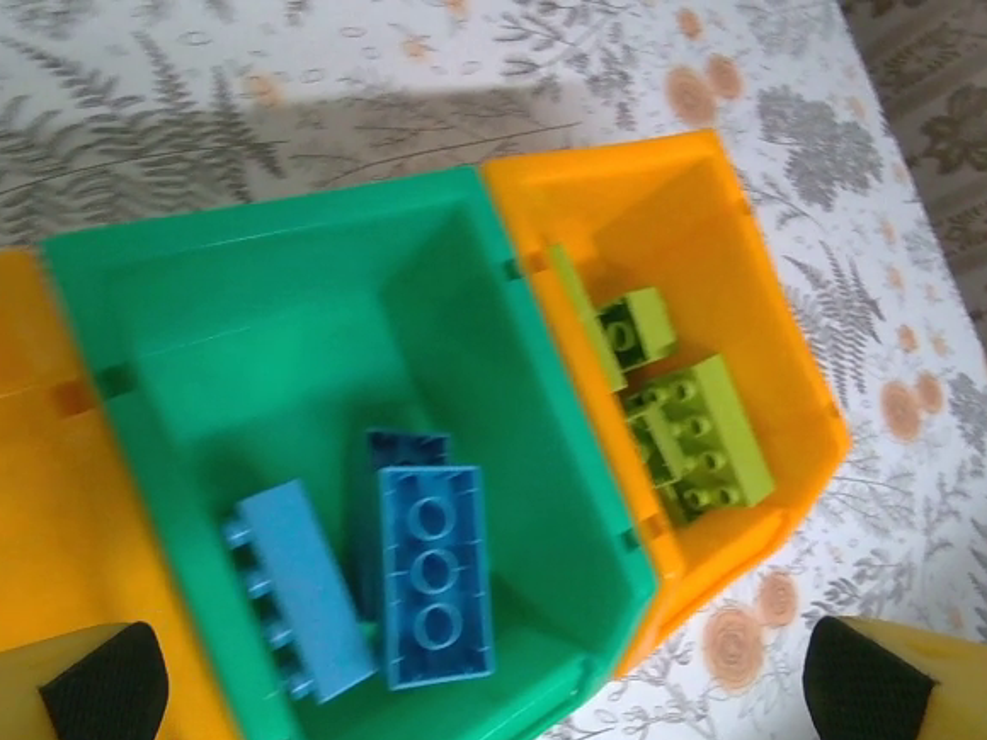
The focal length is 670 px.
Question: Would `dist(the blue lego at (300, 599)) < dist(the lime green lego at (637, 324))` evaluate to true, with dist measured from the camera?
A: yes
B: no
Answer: A

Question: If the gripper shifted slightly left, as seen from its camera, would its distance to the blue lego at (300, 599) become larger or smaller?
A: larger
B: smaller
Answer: B

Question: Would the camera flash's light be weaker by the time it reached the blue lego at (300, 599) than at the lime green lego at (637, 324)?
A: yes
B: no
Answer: B

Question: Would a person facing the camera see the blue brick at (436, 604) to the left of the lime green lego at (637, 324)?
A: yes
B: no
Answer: B

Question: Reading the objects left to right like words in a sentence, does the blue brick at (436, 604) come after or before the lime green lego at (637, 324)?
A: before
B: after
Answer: A

